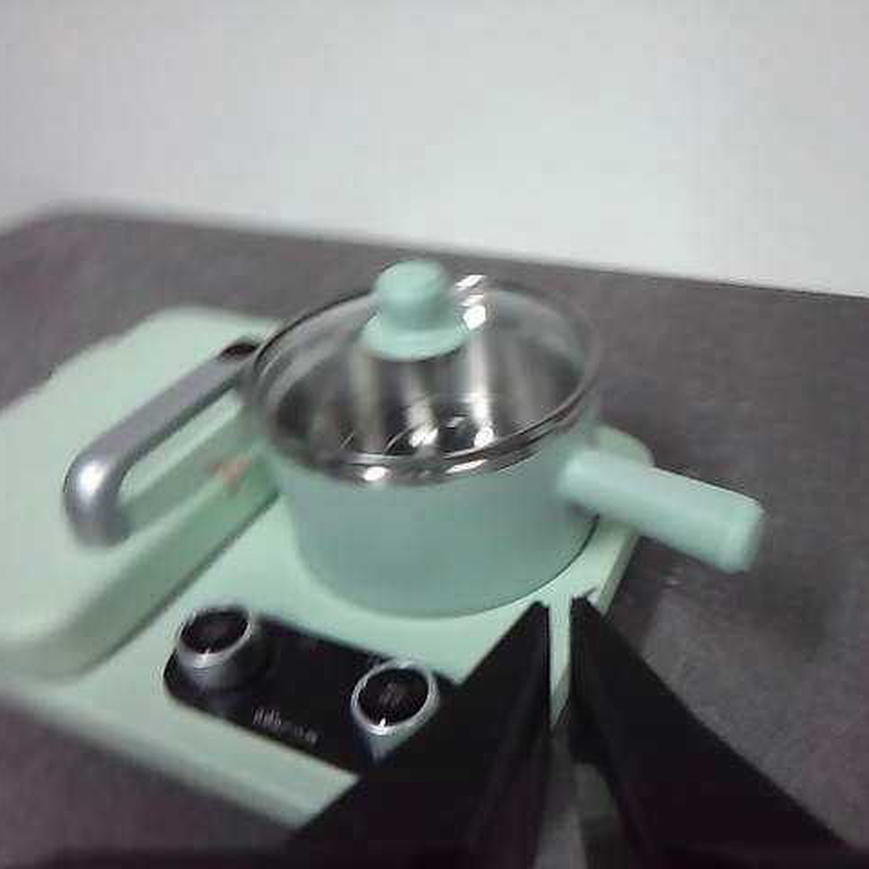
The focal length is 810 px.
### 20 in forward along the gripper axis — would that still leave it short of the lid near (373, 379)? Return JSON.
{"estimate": false}

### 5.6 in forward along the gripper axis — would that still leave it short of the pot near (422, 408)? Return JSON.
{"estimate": true}

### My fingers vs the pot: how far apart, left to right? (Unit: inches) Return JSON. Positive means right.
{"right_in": -2.8}

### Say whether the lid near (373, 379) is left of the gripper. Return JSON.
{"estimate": true}

